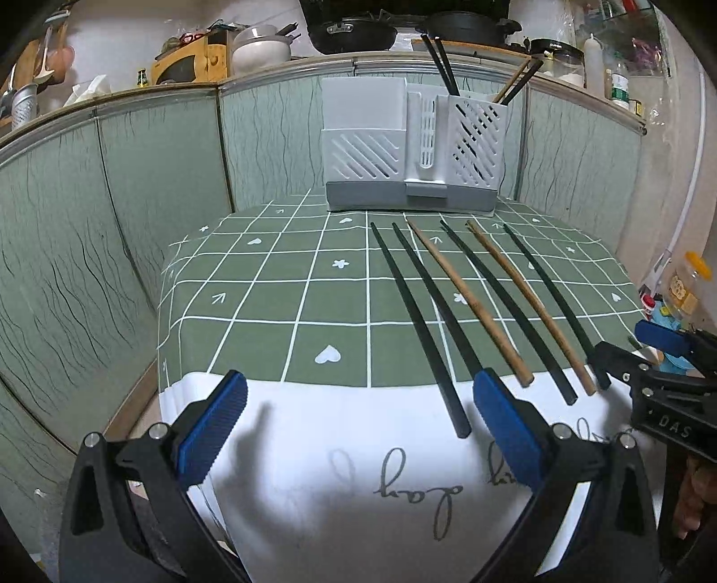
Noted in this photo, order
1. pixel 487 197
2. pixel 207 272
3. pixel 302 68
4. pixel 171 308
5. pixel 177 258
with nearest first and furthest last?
pixel 171 308 → pixel 207 272 → pixel 177 258 → pixel 487 197 → pixel 302 68

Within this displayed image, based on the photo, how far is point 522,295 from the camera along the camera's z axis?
0.665 feet

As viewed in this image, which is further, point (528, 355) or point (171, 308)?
point (171, 308)

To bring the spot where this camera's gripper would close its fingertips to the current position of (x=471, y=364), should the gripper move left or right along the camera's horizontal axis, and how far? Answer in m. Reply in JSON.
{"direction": "right", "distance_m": 0.067}

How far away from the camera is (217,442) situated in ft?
0.256

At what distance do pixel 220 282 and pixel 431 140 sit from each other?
290 mm

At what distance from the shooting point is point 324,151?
305 mm

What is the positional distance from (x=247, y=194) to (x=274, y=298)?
77.0 cm

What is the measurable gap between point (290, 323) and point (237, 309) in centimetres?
4.6

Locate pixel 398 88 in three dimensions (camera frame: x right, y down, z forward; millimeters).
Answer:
(49, -255, 263)

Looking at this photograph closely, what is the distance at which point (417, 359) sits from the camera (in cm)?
15.7

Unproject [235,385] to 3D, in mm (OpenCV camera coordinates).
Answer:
(-50, 36, 101)

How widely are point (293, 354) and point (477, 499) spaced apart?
0.421ft

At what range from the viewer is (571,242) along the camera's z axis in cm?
29.3

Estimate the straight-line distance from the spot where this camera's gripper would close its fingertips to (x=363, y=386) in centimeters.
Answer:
1.8

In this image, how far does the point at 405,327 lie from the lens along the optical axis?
0.587ft

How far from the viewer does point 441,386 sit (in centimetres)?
14.1

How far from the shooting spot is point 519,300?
197 mm

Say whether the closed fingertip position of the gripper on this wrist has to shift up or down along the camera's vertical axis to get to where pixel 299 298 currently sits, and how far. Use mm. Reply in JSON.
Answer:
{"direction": "up", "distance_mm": 34}

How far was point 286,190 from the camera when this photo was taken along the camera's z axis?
0.790 meters

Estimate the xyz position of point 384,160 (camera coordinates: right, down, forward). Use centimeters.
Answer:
(3.2, -17.0, 31.1)

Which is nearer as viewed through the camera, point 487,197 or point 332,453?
point 332,453

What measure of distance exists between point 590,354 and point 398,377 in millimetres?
149

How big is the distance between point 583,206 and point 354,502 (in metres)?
0.879

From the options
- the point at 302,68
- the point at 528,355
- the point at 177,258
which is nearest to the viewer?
the point at 528,355

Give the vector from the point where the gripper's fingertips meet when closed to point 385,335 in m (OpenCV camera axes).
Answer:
(0.017, -0.011, 0.043)

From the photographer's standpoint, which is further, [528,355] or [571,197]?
[571,197]
